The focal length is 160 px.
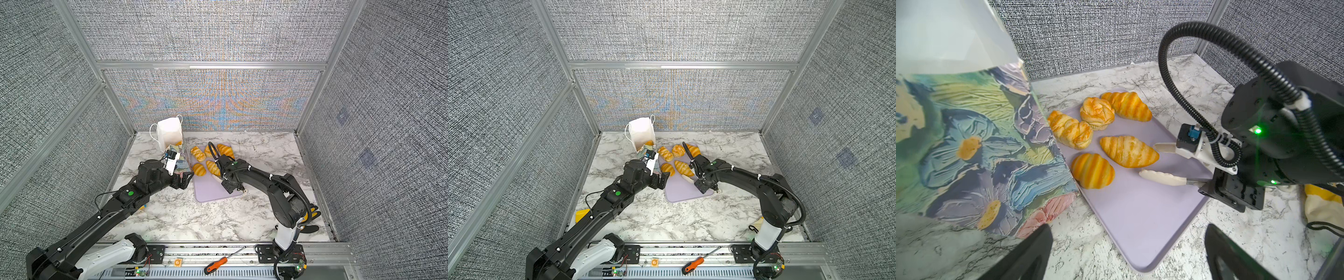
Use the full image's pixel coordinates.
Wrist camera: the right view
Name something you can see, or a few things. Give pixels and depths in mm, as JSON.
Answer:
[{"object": "roll", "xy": [1092, 171], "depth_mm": 301}]

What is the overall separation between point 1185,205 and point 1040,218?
0.933 ft

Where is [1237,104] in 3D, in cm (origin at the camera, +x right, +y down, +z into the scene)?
(11.8, -4.0, 16.6)

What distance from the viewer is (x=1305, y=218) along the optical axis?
37.2 centimetres

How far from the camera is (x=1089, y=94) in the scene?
0.475 m

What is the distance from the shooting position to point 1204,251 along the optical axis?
30.1cm

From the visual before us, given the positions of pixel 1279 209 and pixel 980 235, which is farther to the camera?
pixel 1279 209

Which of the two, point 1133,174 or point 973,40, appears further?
point 1133,174

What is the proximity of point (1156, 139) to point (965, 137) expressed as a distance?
36.3 cm

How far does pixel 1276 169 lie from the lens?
0.592 ft

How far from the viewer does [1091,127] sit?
36.0 centimetres

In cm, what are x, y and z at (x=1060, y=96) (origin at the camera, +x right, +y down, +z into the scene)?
(-19.1, -12.6, 45.1)

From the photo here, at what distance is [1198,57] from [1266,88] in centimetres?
68.7

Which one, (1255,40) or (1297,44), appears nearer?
(1297,44)

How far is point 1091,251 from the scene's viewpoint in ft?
0.897

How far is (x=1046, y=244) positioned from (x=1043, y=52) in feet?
1.717

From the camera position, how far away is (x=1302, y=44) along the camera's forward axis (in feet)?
1.582

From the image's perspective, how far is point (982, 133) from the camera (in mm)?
121
